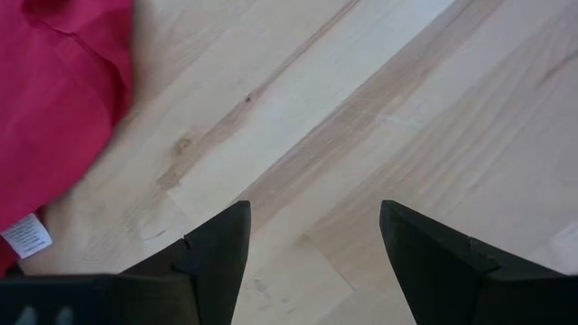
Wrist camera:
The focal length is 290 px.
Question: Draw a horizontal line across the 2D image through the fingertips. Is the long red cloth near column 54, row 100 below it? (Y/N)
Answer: N

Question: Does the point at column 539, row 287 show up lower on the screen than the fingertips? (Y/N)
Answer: Y

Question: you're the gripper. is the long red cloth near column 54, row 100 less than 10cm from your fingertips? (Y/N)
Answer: N

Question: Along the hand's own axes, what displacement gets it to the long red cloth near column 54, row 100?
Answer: 18.3cm to the left, 2.8cm up and 11.7cm forward

